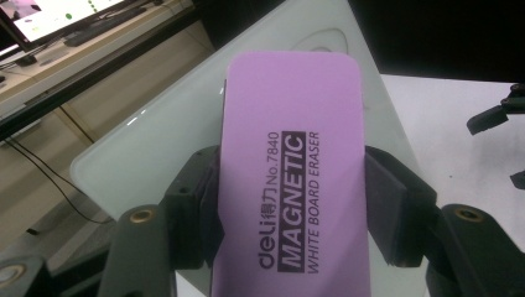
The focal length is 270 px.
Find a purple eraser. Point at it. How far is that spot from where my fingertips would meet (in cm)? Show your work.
Where the fingertips would meet: at (285, 166), depth ≈ 11.4 cm
Purple eraser: at (292, 253), depth ≈ 8.4 cm
Forward = object depth - fingertip depth = 8.4 - 11.4 = -3.0 cm
Right of the fingertips ≈ 0.0 cm
Down from the fingertips ≈ 2.5 cm
Straight-line distance = √(forward² + right² + down²) = √((-3.0)² + 0.0² + 2.5²) = 3.9 cm
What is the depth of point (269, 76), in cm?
9.3
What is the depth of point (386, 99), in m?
0.24
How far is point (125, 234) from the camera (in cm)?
6.0
